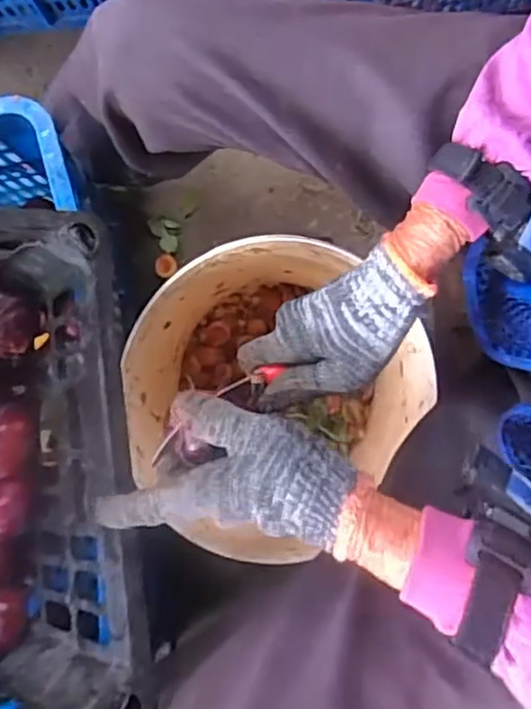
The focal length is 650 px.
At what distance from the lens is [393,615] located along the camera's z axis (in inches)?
17.48

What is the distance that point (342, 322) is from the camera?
410 millimetres

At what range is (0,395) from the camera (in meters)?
0.547

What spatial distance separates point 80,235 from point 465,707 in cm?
38.1

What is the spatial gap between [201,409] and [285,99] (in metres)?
0.210

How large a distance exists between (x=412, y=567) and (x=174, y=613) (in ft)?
1.726

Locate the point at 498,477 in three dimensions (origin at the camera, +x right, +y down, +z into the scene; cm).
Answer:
(13.7, 6.4, 41.2)

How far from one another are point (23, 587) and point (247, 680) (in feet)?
0.775

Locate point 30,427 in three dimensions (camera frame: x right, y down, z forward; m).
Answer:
(-0.189, 0.049, 0.555)

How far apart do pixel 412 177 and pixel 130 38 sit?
22.0 centimetres

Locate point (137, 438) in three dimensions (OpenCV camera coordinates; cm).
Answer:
(-11.1, 6.2, 59.8)

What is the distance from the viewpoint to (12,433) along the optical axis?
0.543m

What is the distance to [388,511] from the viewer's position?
15.41 inches

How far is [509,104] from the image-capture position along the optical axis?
0.367 m

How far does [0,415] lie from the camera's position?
544mm

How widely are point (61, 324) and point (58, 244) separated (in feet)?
0.240

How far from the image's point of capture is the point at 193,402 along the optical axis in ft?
1.321

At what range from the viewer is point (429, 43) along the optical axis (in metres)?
0.431
